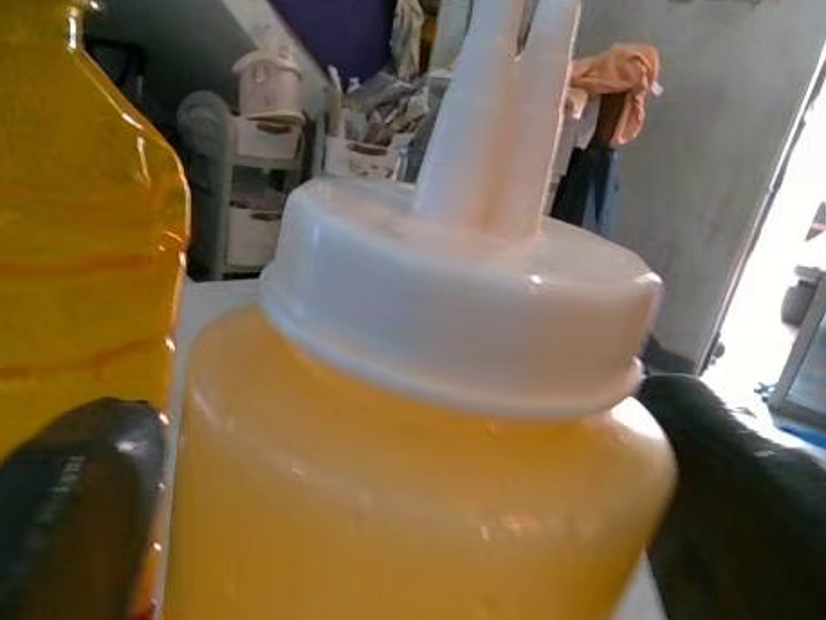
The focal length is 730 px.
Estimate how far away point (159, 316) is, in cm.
13.1
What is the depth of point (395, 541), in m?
0.07
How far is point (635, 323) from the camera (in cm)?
6.8
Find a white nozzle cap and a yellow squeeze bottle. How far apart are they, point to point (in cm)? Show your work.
White nozzle cap: at (460, 310), depth ≈ 6.2 cm
Yellow squeeze bottle: at (428, 476), depth ≈ 6.5 cm
Difference across the image ≈ 1.5 cm
Depth difference = 6.5 - 6.2 = 0.3 cm
Straight-line distance = √(difference across the image² + depth difference²) = √(1.5² + 0.3²) = 1.5 cm
